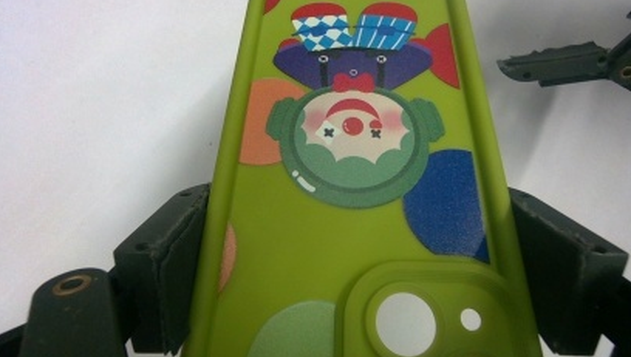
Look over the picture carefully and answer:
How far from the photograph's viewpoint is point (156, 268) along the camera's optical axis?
5.9 cm

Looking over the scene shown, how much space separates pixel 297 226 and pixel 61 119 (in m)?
0.184

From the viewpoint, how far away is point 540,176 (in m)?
0.193

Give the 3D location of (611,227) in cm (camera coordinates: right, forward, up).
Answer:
(16.6, 18.4, -2.8)

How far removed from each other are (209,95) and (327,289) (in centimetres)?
16.3

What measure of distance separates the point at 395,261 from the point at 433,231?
0.039ft

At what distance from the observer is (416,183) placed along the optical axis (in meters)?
0.079

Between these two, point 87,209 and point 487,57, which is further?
point 487,57

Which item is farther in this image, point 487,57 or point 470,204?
point 487,57

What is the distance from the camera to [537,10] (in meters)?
0.245

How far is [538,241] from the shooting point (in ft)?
0.219

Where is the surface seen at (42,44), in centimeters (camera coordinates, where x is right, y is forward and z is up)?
(-16.8, 20.8, 8.3)

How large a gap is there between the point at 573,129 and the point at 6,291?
1.043ft

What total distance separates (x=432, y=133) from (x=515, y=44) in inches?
7.91

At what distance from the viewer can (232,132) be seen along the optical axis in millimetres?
85

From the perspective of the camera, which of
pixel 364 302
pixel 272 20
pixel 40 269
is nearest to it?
pixel 364 302

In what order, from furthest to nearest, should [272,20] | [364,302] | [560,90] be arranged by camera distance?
[560,90], [272,20], [364,302]

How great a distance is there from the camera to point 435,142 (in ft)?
0.272

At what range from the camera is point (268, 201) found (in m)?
0.078

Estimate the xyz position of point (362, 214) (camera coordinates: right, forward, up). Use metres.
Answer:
(0.011, 0.076, -0.008)

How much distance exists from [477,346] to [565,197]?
17.0 centimetres

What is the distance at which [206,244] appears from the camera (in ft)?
0.240

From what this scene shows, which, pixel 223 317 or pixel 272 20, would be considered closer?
pixel 223 317
